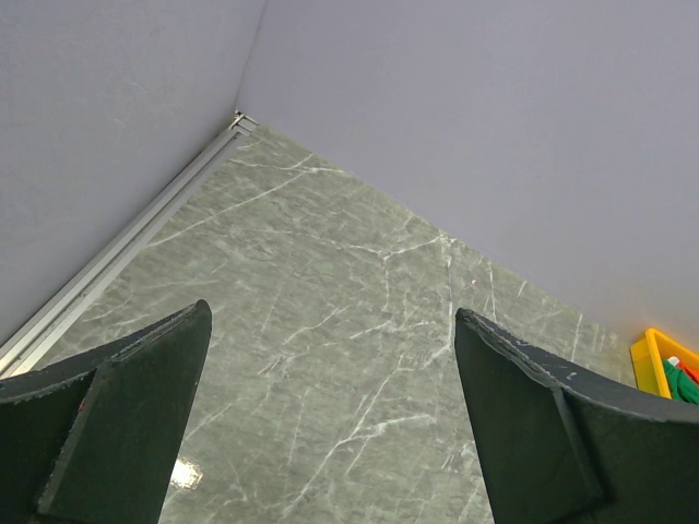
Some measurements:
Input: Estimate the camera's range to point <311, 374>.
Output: 570 millimetres
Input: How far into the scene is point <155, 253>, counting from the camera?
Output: 571 millimetres
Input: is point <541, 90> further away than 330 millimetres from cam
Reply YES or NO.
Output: YES
